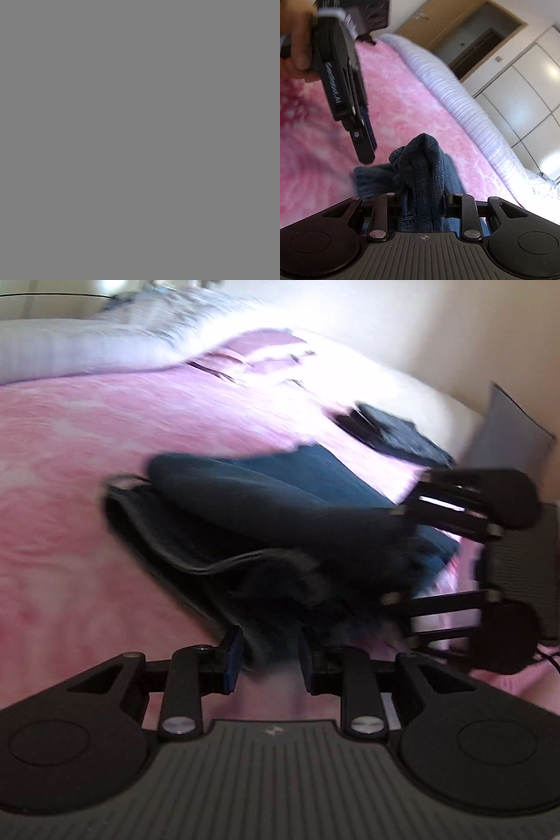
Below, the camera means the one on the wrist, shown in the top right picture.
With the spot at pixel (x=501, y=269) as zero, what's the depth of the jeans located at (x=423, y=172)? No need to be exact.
Approximately 71 mm.
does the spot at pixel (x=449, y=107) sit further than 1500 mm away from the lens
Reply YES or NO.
NO
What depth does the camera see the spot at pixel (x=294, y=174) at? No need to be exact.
112 mm, roughly.
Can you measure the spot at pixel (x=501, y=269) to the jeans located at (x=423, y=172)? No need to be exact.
Close to 78 mm.
